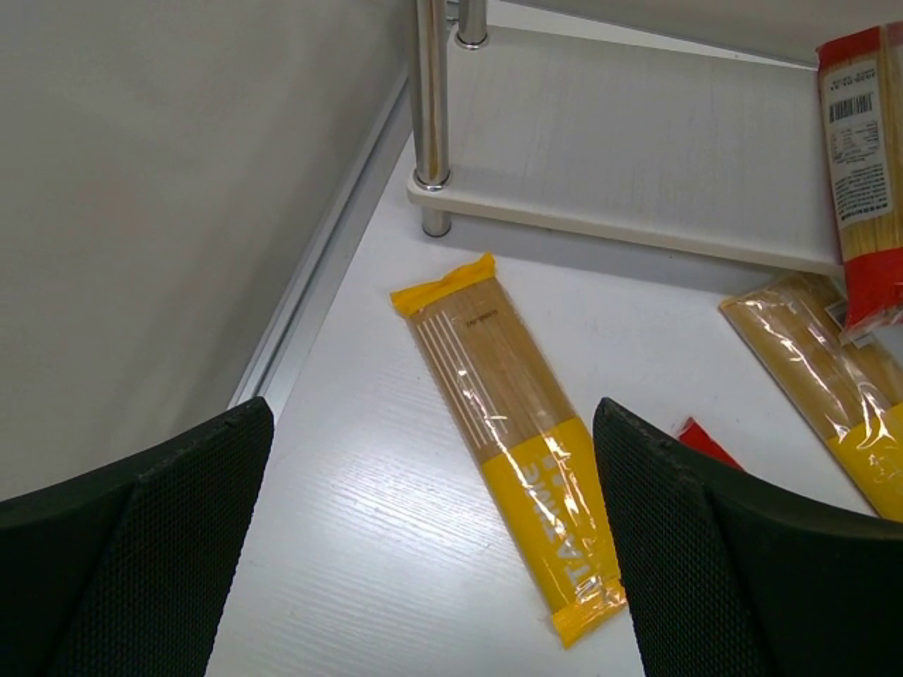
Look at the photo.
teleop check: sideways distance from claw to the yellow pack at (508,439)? right: 4.5 centimeters
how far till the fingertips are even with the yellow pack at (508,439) 11.6 centimeters
